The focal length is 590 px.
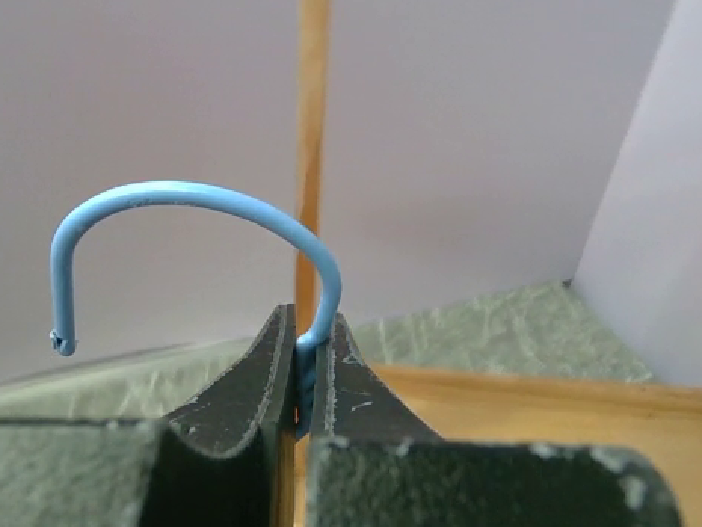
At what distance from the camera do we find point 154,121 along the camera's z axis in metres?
0.628

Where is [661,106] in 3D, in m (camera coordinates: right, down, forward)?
(0.416, -0.210, 0.789)

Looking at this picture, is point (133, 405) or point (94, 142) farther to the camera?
point (133, 405)

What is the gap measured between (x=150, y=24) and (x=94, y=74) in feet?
0.247

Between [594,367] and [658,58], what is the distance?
0.430 metres

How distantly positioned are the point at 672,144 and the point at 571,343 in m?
0.311

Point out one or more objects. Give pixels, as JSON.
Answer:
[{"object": "light-blue wire hanger", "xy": [206, 189]}]

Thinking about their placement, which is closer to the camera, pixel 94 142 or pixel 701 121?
pixel 94 142

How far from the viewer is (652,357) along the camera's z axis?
87.5 centimetres

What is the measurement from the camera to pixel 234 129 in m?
0.664

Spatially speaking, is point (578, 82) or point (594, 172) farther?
point (594, 172)

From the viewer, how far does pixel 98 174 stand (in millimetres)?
641

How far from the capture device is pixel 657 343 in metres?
0.863

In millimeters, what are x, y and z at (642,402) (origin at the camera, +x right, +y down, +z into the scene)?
(372, 177, 759)

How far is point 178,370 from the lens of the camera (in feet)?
2.606

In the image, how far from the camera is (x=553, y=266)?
3.214ft

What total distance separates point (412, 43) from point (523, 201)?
31.5cm

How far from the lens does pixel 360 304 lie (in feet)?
2.901
